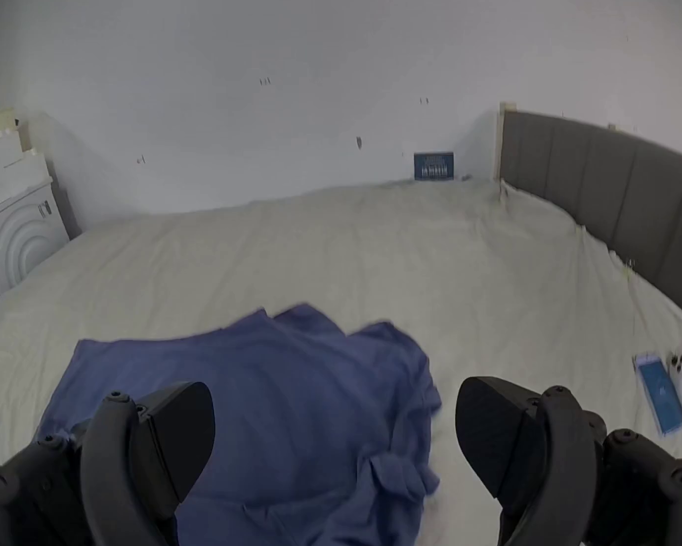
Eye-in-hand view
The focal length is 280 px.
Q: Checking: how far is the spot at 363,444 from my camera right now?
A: 27.9 cm
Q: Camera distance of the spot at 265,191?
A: 111.7 cm
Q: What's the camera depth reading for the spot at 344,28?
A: 77.3 cm
